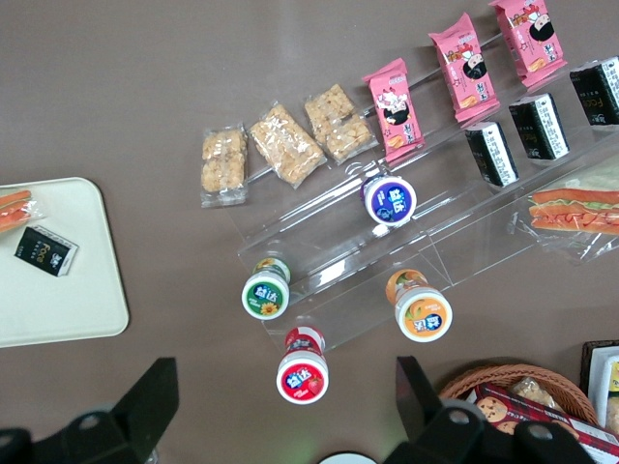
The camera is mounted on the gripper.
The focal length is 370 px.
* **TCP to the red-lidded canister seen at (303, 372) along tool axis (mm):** 218
